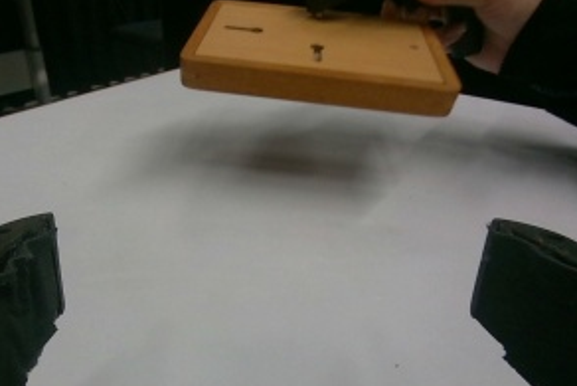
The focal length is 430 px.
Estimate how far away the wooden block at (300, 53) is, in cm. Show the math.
Real size ~ 16.9 cm
Opposite edges: (187, 40), (452, 71)
Apparent size = sqrt((452 - 187)**2 + (71 - 40)**2) = 267 px
Distance from the camera = focal length * real size / apparent size = 430 * 16.9 / 267 = 27.2 cm
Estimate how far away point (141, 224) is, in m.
0.276
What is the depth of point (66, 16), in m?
1.859
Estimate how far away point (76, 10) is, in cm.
187.5
